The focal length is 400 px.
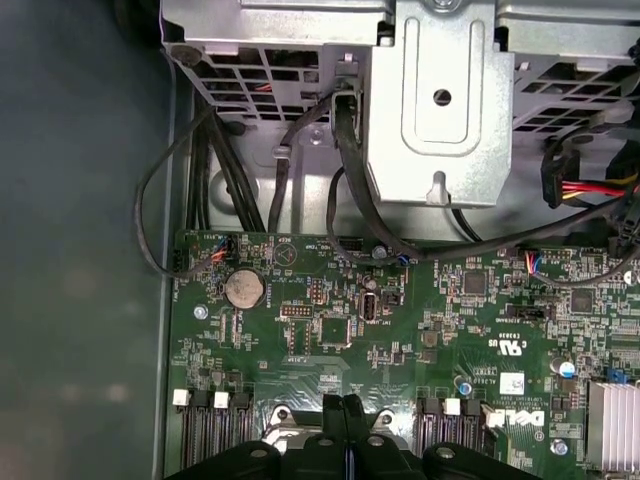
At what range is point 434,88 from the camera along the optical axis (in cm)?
13.2

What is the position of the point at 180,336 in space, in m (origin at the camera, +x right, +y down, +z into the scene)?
(-0.075, 0.050, 0.213)

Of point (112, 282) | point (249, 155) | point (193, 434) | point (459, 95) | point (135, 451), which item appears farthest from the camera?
point (249, 155)

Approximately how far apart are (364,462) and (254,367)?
12.4 centimetres

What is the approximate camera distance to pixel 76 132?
0.132 meters

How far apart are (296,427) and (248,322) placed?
6.0 centimetres

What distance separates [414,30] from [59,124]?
119 millimetres

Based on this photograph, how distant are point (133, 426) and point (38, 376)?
0.077 m

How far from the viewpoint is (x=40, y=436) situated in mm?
121

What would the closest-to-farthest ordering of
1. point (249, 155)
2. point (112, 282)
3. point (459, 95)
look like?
point (459, 95)
point (112, 282)
point (249, 155)

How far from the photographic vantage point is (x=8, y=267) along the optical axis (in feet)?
0.347

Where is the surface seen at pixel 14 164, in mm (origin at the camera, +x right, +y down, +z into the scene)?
(-84, -22, 107)

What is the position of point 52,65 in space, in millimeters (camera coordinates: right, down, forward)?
(-82, -55, 120)

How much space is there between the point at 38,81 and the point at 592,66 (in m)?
0.181

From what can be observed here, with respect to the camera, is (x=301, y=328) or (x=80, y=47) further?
(x=301, y=328)

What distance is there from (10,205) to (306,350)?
14.7cm

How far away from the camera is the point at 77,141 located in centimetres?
13.3

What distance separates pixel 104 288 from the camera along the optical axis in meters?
0.153

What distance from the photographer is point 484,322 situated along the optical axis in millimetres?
211

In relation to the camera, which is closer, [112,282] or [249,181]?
[112,282]

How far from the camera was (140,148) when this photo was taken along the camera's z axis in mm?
176

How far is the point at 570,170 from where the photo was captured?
17.2 cm

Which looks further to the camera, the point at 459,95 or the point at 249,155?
the point at 249,155
